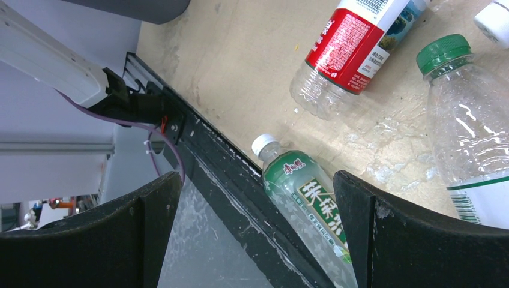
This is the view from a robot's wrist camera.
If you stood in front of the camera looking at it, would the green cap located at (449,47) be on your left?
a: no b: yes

b

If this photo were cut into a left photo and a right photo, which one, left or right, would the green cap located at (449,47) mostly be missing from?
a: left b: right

a

